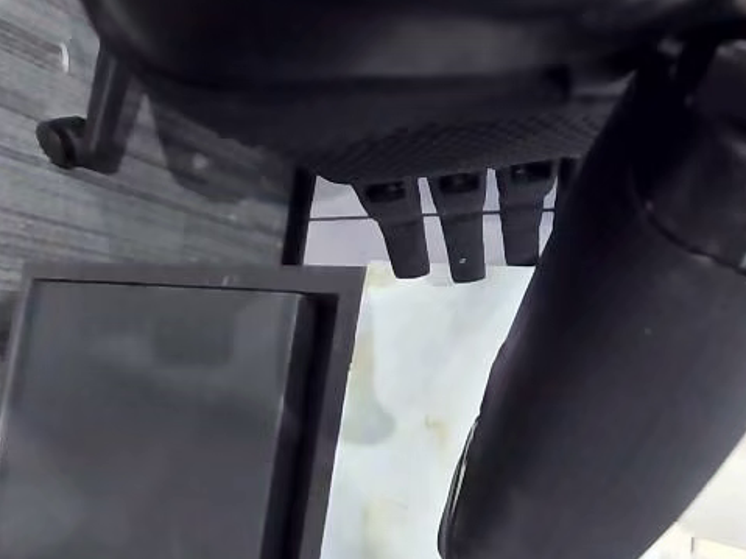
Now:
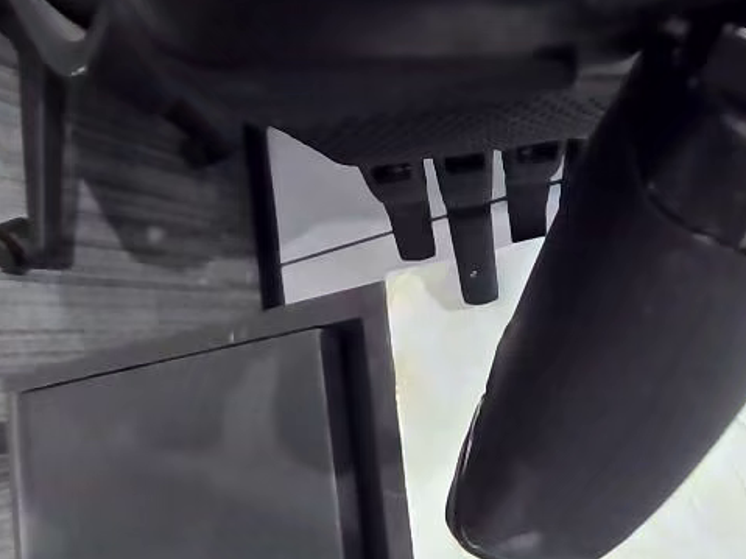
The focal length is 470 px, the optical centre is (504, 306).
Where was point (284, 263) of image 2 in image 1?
[312, 219]
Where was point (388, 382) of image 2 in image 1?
[347, 359]
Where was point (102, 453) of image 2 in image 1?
[90, 353]
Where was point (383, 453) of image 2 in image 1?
[326, 421]
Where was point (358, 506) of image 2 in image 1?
[293, 462]
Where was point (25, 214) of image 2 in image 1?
[85, 114]
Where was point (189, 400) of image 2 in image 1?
[176, 327]
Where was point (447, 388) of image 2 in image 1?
[395, 378]
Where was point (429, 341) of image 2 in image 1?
[390, 332]
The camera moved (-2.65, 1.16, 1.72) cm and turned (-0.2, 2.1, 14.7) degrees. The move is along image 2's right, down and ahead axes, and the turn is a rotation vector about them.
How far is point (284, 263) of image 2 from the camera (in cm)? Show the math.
In image 1: (312, 219)
Lens distortion: small
Without the rotation = (312, 219) rotated by (0.2, -2.1, -14.7) degrees = (275, 271)
Shift in x = 275 - 284 = -9 px, too small to triangulate
Estimated depth ≈ 92.5 cm
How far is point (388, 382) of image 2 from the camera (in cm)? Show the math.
In image 1: (347, 359)
Lens distortion: small
Without the rotation = (347, 359) rotated by (0.2, -2.1, -14.7) degrees = (347, 399)
Shift in x = 347 - 388 = -41 px
Pixels from centre = 347 - 504 = -157 px
Depth = (focal length × move right - pixels from centre × move ahead) / shift = (470 × (-2.65) - (-157) × 1.72) / (-41) = (-1245.5 - (-270.04)) / (-41) = -975.46 / (-41) = 23.8 cm
